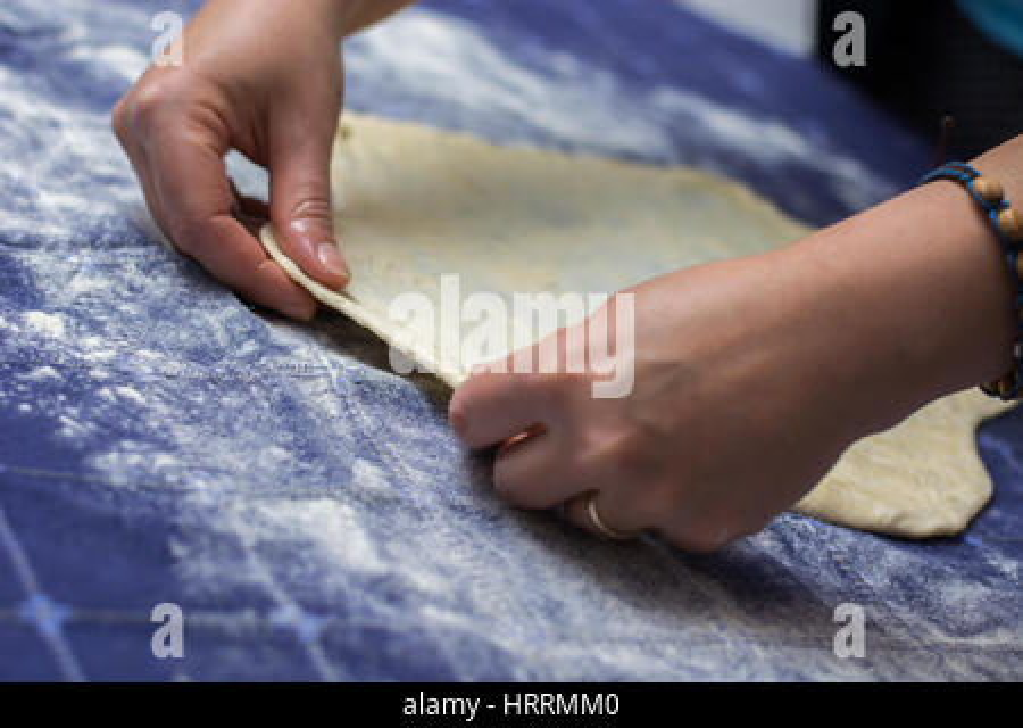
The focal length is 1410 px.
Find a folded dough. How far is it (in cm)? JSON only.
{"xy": [596, 251], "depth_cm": 53.5}
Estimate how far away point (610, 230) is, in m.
0.556
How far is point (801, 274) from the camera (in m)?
0.345
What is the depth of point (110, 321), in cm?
40.4
